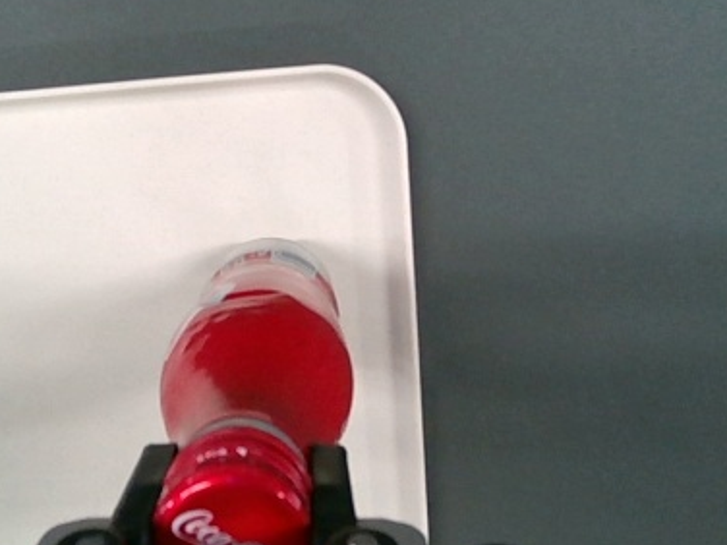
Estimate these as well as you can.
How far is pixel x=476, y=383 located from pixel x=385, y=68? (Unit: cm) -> I get 14.6 cm.
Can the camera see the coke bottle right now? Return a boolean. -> True
